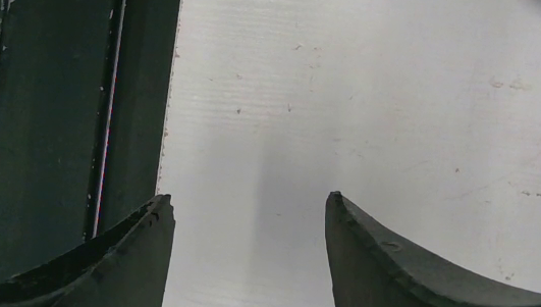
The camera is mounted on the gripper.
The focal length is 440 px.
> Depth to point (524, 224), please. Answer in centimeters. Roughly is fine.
Depth: 26 centimeters.
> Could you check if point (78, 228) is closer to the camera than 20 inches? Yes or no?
Yes
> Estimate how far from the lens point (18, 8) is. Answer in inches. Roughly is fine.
I'd estimate 9 inches.
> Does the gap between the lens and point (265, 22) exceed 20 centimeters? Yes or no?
Yes
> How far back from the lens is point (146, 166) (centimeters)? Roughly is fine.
About 25 centimeters from the camera.
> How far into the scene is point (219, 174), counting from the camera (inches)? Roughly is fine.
10 inches, roughly.
